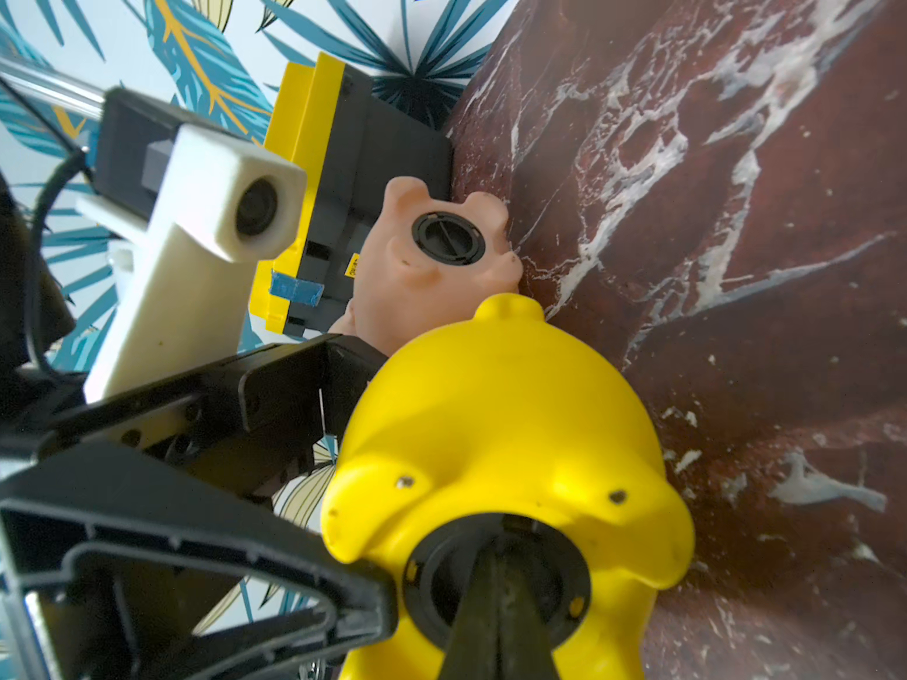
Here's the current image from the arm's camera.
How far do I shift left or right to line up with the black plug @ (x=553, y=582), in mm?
right by 13 millimetres
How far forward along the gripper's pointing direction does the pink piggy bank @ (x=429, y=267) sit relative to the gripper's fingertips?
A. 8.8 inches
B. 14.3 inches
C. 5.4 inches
C. 5.4 inches
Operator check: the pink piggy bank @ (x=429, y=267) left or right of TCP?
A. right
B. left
B. left
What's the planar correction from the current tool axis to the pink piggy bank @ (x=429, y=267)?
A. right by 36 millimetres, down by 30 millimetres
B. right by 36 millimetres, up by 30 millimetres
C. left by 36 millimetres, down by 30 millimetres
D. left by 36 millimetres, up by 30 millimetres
D. left by 36 millimetres, up by 30 millimetres
